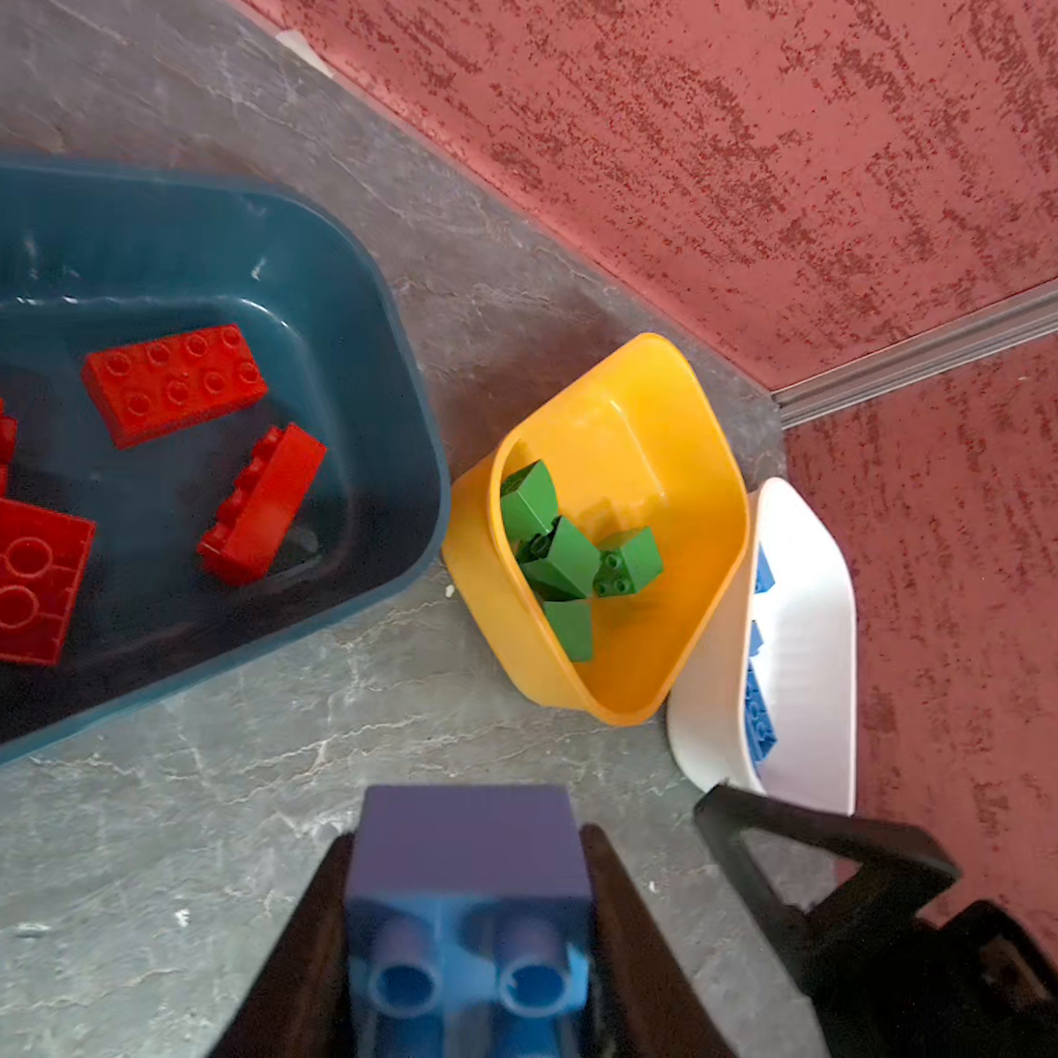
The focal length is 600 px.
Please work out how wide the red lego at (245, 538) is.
27 mm
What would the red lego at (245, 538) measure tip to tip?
68 mm
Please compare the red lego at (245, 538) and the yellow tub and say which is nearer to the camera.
the red lego
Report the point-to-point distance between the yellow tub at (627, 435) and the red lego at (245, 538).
322 mm
